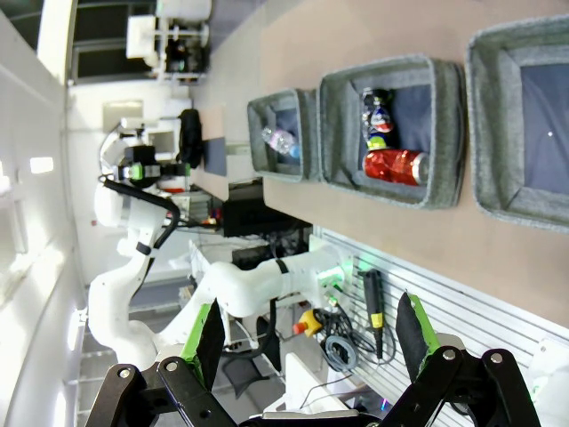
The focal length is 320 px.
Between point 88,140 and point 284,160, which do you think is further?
point 88,140

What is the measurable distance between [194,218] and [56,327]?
2.538 m

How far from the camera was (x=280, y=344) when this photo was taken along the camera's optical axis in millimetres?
2620

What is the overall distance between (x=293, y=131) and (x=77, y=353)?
4131 mm

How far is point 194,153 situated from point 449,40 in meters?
2.095

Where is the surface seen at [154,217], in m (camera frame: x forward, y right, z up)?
(0.758, -0.313, 0.009)

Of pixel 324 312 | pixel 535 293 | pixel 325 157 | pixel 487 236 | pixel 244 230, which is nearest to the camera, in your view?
pixel 535 293

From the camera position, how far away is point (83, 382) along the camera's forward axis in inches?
112.79

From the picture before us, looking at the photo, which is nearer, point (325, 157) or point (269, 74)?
point (325, 157)

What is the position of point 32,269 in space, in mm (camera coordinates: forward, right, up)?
(2715, -2652, -507)

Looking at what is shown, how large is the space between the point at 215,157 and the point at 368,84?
5.269 ft

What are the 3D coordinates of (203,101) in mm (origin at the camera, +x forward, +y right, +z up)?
(5223, -1356, 2034)

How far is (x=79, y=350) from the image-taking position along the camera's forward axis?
344.5 cm

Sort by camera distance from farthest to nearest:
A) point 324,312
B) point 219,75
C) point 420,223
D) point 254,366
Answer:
point 219,75, point 254,366, point 324,312, point 420,223

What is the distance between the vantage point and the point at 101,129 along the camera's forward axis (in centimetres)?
536.1

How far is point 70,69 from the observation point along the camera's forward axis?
470.2cm

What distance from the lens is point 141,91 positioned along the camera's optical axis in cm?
550.6

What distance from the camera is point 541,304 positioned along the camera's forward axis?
335mm

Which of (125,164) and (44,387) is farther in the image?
(44,387)

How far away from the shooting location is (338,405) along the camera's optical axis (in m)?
0.883

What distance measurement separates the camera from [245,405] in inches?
115.88

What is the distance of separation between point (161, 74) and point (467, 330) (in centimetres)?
523.6

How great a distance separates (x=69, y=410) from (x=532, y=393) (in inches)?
142.50
